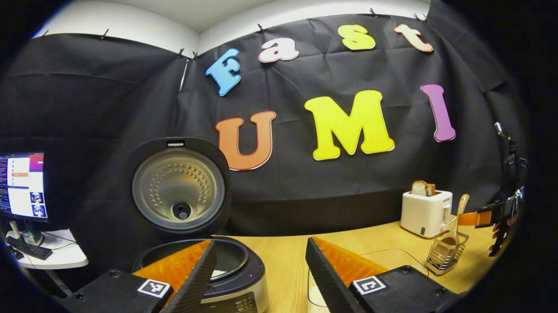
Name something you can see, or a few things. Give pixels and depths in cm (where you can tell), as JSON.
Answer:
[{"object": "white toaster", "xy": [426, 212]}, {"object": "pale wooden tabletop", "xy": [287, 306]}, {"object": "round silver-and-black rice cooker", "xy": [227, 295], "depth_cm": 15.1}, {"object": "monitor", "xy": [19, 185]}, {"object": "small wire chopstick holder", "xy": [447, 253]}]

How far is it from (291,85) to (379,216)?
0.706 m

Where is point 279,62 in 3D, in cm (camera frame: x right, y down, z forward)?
(1.3, -52.0, 78.0)

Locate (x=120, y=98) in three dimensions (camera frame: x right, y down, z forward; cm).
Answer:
(-79.2, -36.0, 62.0)

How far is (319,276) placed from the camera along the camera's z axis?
0.320 feet

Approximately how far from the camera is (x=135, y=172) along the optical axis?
9.71 inches

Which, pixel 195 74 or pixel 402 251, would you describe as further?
pixel 195 74

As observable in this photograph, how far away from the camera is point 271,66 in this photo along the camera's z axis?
2.627ft

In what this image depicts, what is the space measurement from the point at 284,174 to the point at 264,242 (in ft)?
1.016

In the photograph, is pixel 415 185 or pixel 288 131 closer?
pixel 415 185

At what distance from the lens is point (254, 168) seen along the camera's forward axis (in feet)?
2.493

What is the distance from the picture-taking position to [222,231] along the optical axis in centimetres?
75.6

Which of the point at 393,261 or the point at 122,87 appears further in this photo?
the point at 122,87

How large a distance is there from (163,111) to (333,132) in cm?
89.7

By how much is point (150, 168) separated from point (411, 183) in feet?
2.569

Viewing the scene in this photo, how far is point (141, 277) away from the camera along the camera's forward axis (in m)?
0.055

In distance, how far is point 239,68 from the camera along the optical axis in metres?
0.866

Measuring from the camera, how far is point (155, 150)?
10.27 inches
